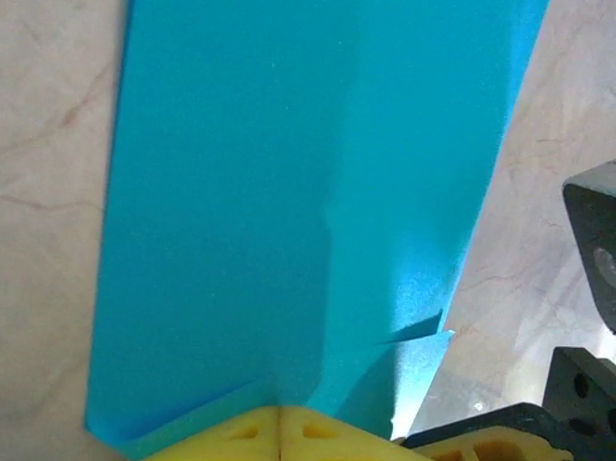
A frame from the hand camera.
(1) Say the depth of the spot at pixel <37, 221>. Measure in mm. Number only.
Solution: 52
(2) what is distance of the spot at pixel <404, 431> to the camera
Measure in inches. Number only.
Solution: 5.4
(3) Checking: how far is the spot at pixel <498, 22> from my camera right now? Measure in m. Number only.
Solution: 0.108
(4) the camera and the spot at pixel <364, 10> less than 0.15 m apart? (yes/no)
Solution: yes
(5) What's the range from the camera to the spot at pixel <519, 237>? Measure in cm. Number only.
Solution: 16.0
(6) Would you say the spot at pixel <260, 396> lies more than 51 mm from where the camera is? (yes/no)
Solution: yes
